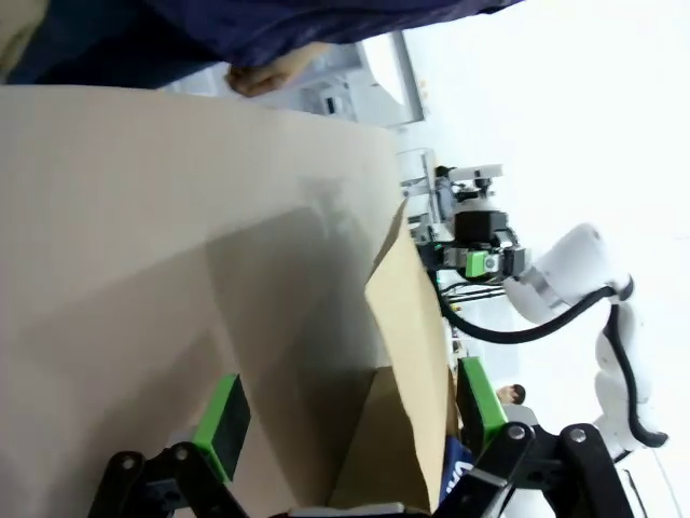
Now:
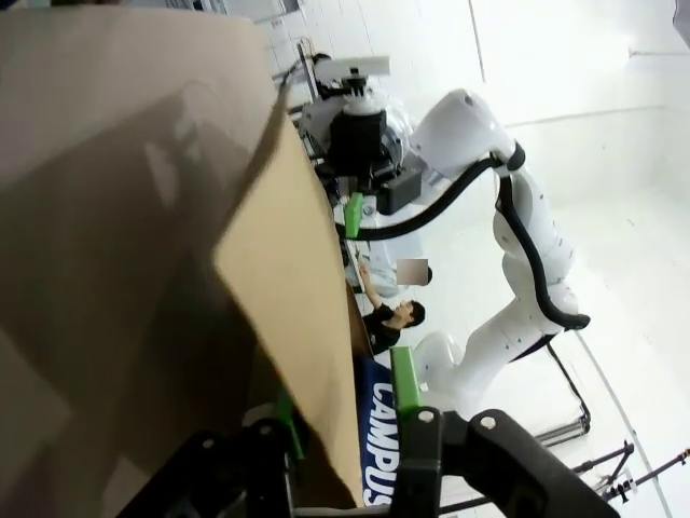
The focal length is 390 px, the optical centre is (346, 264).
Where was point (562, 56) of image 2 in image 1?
[668, 177]
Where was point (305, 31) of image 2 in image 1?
[429, 142]
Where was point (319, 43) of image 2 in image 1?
[441, 155]
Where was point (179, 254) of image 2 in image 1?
[322, 302]
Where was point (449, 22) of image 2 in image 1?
[563, 141]
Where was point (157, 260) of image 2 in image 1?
[308, 300]
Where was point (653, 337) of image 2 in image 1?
out of view
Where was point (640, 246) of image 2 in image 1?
out of view
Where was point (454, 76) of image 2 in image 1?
[566, 196]
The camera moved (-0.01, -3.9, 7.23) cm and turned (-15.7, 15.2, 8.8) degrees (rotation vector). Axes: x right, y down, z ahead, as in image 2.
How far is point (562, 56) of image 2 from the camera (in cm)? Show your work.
Same point in image 1: (668, 177)
Lens distortion: too large to triangulate
Estimated depth ≈ 327.5 cm
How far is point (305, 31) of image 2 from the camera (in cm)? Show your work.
Same point in image 1: (429, 142)
Lens distortion: too large to triangulate
Estimated depth ≈ 324.3 cm
